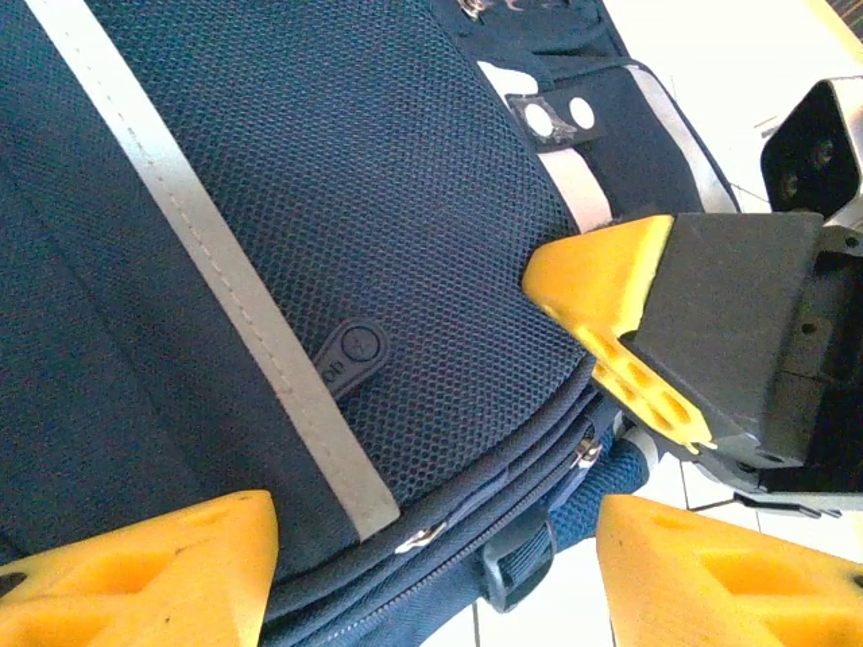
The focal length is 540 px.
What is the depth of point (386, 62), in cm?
14.8
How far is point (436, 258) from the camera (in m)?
0.137
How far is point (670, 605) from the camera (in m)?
0.069
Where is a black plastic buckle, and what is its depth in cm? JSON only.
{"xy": [514, 573], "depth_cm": 17.0}
